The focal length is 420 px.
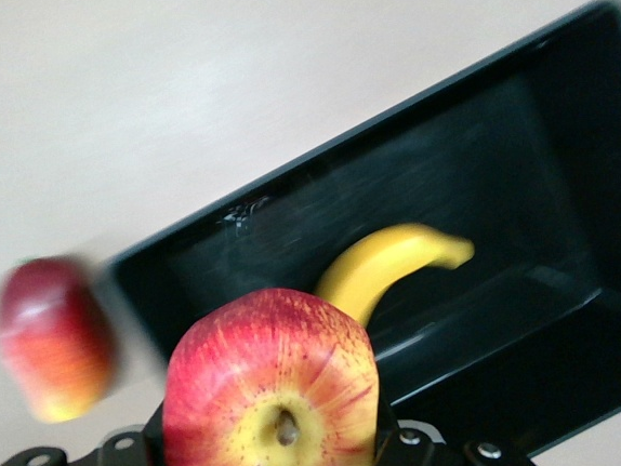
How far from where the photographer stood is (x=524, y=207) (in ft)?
1.13

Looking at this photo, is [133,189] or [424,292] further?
[424,292]

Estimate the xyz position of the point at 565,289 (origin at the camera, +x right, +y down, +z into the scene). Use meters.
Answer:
(0.220, 0.049, 0.362)

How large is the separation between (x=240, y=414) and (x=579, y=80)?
29.3cm

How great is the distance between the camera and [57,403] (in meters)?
0.29

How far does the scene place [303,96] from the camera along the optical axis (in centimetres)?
31.2

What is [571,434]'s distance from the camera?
0.27 m

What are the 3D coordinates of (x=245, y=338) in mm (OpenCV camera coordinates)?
(-18, 29, 114)

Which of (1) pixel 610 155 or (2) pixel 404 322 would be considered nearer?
(1) pixel 610 155

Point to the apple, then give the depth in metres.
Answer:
(271, 390), 0.112 metres

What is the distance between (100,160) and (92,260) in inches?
3.00

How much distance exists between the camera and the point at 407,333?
13.99 inches

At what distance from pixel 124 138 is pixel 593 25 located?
0.31 meters

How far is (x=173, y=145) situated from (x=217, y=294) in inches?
4.70

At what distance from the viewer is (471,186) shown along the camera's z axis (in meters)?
0.34

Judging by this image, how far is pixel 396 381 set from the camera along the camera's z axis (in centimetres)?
36.3

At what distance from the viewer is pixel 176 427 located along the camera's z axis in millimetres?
113

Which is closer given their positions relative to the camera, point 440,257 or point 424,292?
point 440,257
